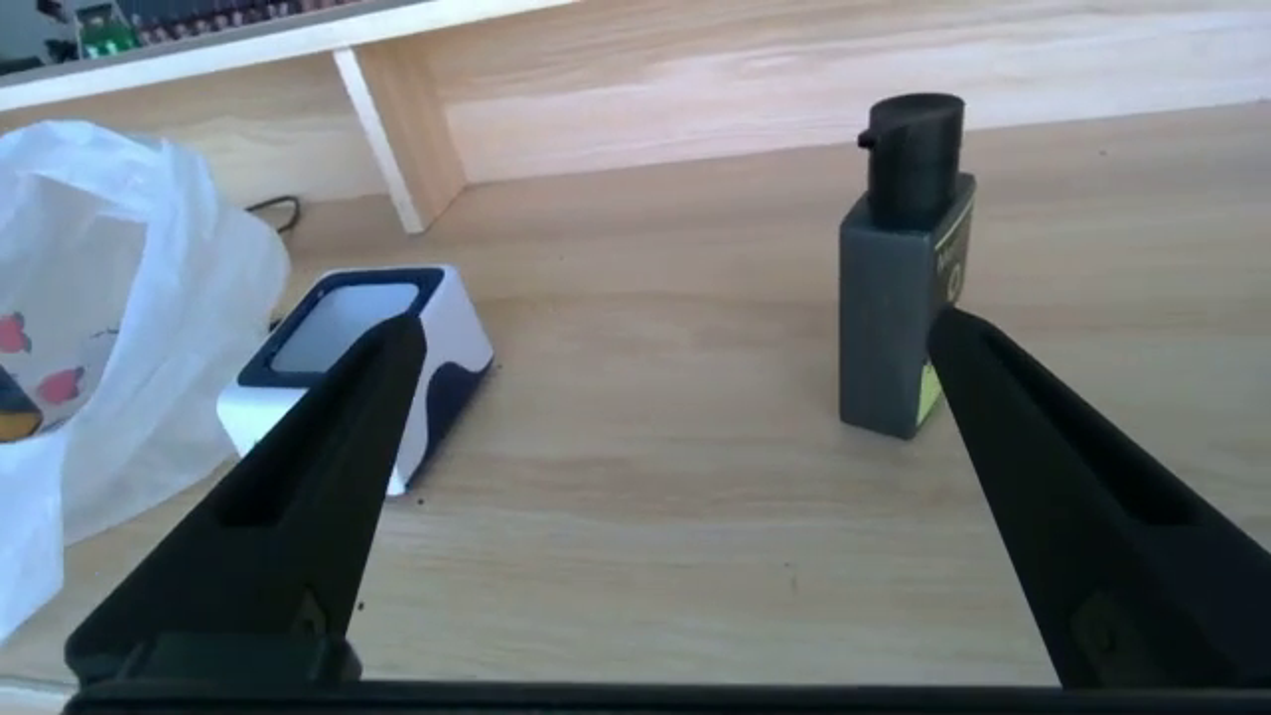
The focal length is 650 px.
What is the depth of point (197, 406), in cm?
32.1
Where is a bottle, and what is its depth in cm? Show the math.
Position in the image: (904, 269)
Edges: (879, 431), (922, 94)
Apparent size = √((922 - 879)² + (431 - 94)²) = 340 px
Real size ≈ 13.2 cm
Depth = focal length × real size / apparent size = 650 × 13.2 / 340 = 25.2 cm
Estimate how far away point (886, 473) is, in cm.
24.6
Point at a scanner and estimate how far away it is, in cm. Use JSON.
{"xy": [358, 378], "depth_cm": 9.9}
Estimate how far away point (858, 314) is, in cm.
25.2
